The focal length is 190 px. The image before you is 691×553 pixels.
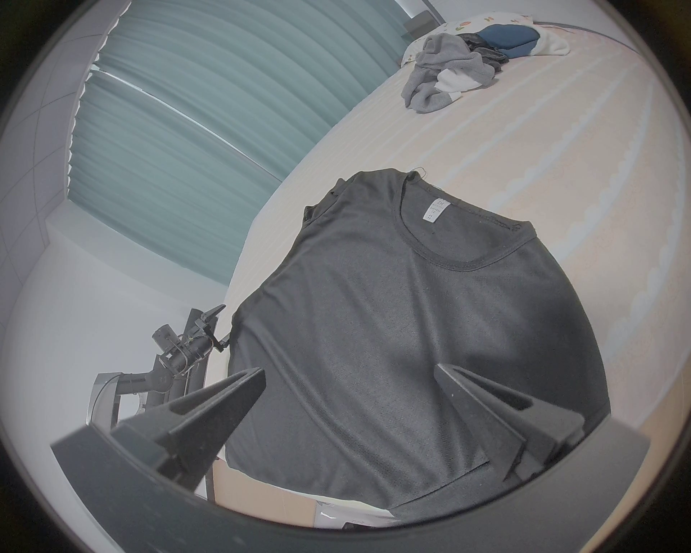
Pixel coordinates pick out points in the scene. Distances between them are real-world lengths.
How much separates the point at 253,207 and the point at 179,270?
4.458ft

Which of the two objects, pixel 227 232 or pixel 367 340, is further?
pixel 227 232

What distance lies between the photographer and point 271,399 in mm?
251

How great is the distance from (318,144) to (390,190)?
1024 millimetres

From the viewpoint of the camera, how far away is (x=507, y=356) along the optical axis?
0.095 m

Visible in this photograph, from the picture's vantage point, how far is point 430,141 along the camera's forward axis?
24.9 cm

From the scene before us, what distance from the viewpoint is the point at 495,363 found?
10.0 centimetres

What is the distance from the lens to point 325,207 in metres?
0.361

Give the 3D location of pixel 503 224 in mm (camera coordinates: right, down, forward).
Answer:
(139, -46, 130)

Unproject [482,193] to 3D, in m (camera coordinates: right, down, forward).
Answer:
(0.144, -0.087, 0.158)

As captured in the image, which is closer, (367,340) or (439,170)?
(367,340)

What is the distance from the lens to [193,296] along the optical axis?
6.232 ft

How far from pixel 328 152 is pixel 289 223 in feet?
1.274

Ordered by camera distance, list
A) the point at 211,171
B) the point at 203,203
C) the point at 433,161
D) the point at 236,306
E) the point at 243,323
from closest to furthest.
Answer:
the point at 433,161
the point at 243,323
the point at 236,306
the point at 211,171
the point at 203,203

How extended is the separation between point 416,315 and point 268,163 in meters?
1.647

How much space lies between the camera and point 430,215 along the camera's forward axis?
0.193 meters

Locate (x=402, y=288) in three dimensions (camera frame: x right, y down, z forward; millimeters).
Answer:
(57, 12, 183)

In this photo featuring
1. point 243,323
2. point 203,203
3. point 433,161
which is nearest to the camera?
point 433,161

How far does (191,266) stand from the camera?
1.949m

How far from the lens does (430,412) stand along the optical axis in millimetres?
114

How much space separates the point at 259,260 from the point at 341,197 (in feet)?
1.428

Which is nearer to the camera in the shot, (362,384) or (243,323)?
(362,384)

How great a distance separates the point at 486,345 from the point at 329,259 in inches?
9.31
